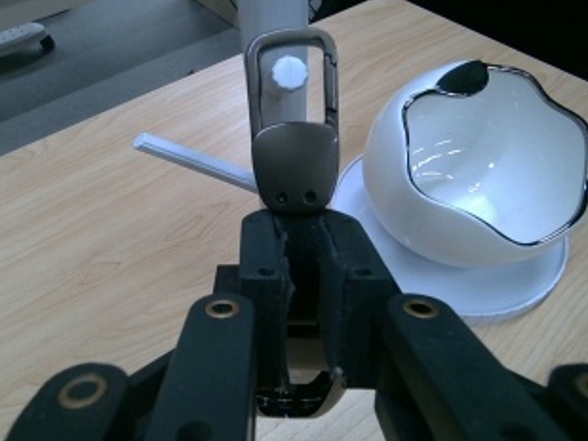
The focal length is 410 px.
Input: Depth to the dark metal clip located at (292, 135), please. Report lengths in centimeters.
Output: 11.2 cm.
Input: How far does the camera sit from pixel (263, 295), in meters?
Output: 0.082 m.
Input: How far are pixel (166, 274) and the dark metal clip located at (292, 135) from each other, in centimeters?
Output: 21.9 cm.
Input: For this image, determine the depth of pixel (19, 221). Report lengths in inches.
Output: 12.9 in.
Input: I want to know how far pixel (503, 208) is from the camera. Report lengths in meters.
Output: 0.311 m.
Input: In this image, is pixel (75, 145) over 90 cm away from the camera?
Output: No.
